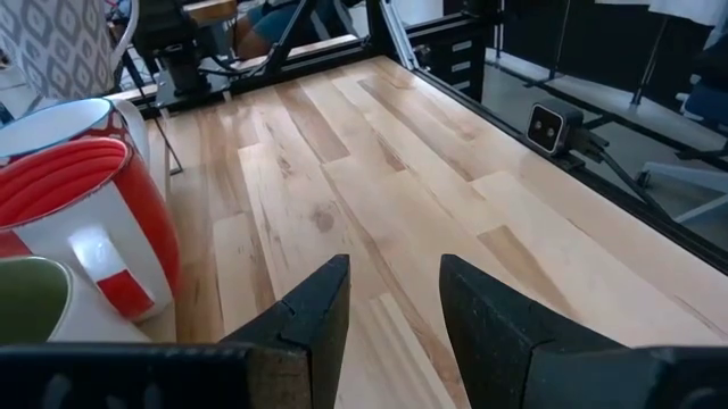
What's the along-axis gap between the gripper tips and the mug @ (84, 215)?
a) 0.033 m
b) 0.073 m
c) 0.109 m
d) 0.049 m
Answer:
b)
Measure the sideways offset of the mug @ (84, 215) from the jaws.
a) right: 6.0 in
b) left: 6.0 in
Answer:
b)
